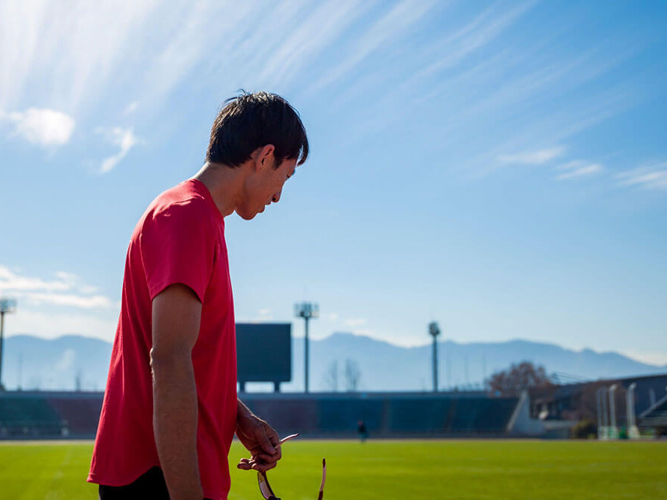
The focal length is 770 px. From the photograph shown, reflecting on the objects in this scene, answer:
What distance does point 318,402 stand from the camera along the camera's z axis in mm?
76298

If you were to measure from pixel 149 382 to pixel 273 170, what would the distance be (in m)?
0.76

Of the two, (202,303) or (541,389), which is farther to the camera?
(541,389)

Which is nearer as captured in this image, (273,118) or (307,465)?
(273,118)

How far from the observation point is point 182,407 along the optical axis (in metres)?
1.92

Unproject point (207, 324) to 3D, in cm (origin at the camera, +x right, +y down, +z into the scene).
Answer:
(-35, 21, 212)

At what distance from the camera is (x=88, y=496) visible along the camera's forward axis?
11980 mm

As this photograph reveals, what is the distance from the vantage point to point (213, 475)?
2.04 metres

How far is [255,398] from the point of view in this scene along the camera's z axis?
75.0 m

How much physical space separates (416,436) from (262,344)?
16.2m

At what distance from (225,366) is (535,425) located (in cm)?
6810

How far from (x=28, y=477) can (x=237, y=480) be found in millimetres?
4934

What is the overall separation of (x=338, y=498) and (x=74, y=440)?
48.6m

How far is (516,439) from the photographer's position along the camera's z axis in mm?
55432

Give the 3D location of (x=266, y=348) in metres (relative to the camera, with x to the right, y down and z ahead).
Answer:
(-6.09, 8.95, 69.89)

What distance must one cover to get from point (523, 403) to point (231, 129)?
234 feet

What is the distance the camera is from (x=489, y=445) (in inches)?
1522

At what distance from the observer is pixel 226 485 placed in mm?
2112

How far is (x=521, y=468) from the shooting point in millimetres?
19254

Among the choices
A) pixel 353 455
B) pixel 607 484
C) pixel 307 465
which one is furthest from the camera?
pixel 353 455

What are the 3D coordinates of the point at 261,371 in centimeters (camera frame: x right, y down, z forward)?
(-652, 1099, 6938)

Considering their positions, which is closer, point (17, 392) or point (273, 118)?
point (273, 118)

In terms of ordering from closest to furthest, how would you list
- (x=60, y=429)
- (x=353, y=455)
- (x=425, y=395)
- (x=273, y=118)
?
1. (x=273, y=118)
2. (x=353, y=455)
3. (x=60, y=429)
4. (x=425, y=395)
